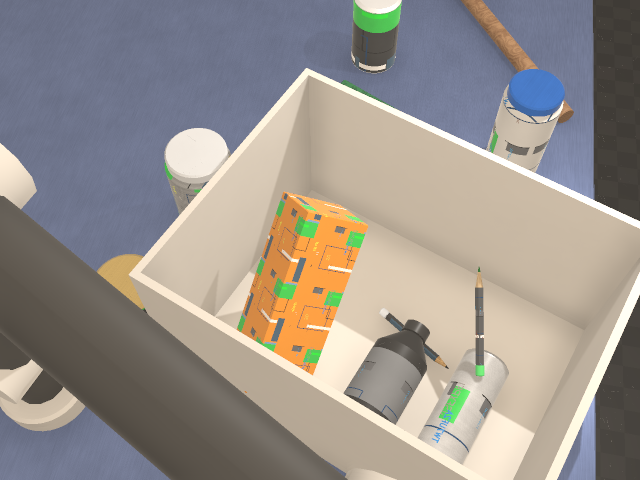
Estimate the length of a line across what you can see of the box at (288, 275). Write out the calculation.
Real size ~ 9.5 cm
Endpoints: (258, 265), (342, 295)
Apparent size = sqrt((342 - 258)**2 + (295 - 265)**2) = 89 px
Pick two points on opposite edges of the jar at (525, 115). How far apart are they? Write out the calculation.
Real size ~ 7.0 cm
Endpoints: (500, 105), (554, 127)
Apparent size = sqrt((554 - 500)**2 + (127 - 105)**2) = 58 px
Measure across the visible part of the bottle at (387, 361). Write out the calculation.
Real size ~ 6.2 cm
Endpoints: (370, 351), (420, 381)
Apparent size = sqrt((420 - 370)**2 + (381 - 351)**2) = 58 px
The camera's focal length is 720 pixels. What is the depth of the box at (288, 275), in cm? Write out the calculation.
Depth = focal length * real size / apparent size = 720 * 9.5 / 89 = 76.9 cm
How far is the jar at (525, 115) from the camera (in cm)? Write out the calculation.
Depth = focal length * real size / apparent size = 720 * 7.0 / 58 = 86.9 cm
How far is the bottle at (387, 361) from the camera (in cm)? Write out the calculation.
Depth = focal length * real size / apparent size = 720 * 6.2 / 58 = 77.0 cm
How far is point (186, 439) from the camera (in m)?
0.359
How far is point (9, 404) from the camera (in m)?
0.786
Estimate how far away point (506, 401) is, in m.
0.817
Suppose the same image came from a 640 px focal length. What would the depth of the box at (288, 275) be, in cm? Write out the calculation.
Depth = focal length * real size / apparent size = 640 * 9.5 / 89 = 68.3 cm
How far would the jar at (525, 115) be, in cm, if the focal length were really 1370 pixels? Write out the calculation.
Depth = focal length * real size / apparent size = 1370 * 7.0 / 58 = 165.3 cm
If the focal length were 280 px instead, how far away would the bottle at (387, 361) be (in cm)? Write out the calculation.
Depth = focal length * real size / apparent size = 280 * 6.2 / 58 = 29.9 cm
